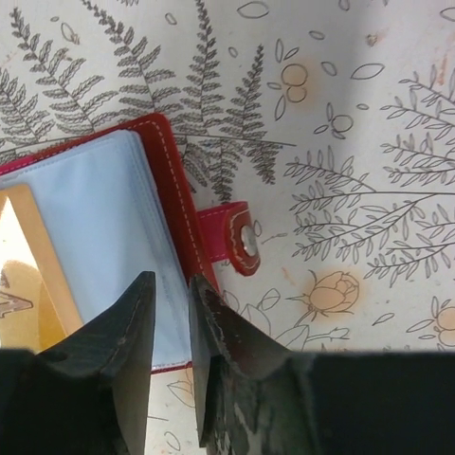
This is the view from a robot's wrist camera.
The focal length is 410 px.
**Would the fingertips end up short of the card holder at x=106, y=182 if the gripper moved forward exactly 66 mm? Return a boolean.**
False

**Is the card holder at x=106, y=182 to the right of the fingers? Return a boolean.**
False

